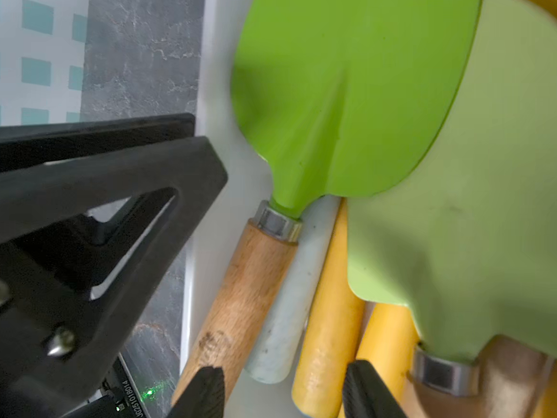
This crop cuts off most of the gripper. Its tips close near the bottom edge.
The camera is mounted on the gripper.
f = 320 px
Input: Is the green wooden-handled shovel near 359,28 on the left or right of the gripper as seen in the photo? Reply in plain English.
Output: In this image, the green wooden-handled shovel near 359,28 sits on the gripper's right.
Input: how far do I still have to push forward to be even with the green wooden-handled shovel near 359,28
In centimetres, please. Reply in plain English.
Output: Looking down the gripper's axis, the fingertips are behind the green wooden-handled shovel near 359,28 by 5.9 cm.
